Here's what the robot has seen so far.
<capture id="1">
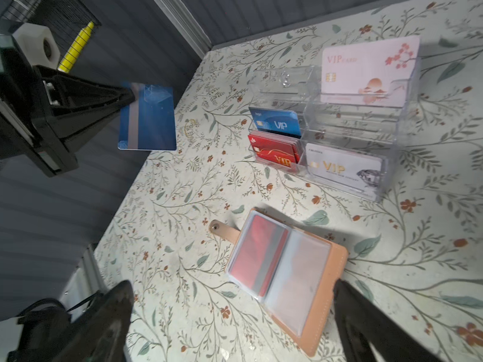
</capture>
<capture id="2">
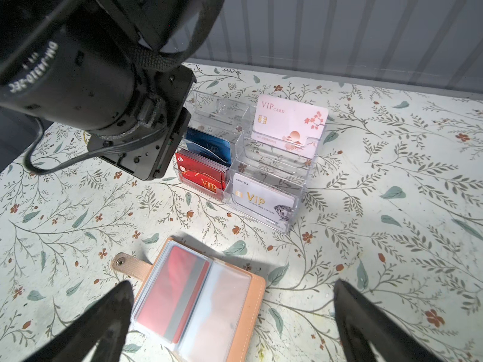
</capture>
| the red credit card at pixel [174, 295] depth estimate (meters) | 0.242 |
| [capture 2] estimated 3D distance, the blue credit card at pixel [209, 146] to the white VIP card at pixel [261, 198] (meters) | 0.101 |
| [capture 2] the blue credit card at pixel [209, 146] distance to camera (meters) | 0.290 |
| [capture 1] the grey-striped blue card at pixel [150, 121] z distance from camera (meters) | 0.209 |
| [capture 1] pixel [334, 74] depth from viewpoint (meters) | 0.235 |
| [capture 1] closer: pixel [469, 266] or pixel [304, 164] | pixel [469, 266] |
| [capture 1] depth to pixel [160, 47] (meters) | 0.632 |
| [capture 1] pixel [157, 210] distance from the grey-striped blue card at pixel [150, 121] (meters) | 0.331 |
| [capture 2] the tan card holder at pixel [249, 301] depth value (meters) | 0.222 |
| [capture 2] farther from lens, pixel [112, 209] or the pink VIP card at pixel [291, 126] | pixel [112, 209] |
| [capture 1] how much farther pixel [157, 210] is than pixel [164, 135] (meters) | 0.286 |
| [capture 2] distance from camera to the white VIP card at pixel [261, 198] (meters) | 0.272 |
